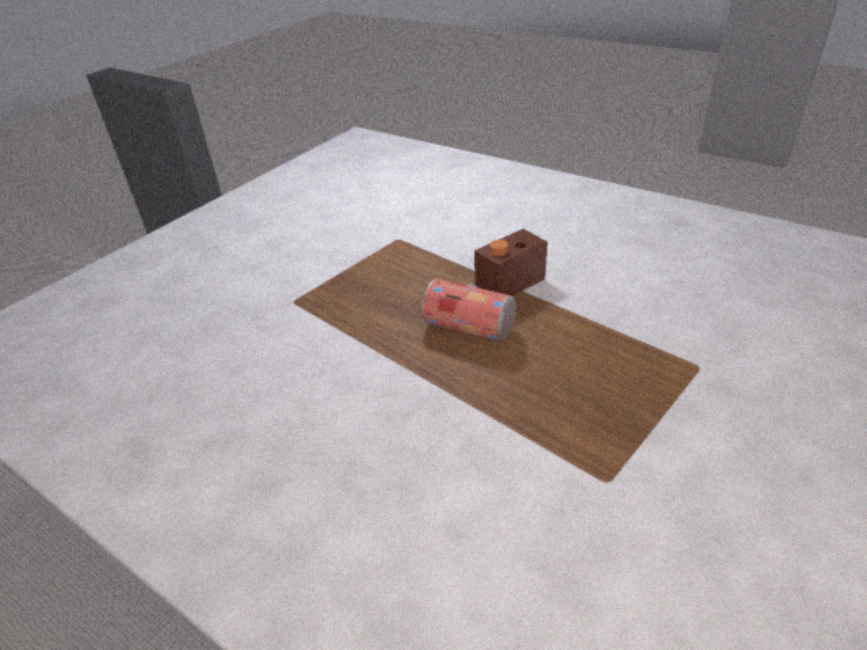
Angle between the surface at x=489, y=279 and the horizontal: 90°
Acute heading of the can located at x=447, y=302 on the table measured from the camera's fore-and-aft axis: 61°
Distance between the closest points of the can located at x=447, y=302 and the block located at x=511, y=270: 4 cm
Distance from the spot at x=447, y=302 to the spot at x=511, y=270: 13 cm
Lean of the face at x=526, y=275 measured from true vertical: 0°
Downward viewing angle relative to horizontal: 38°
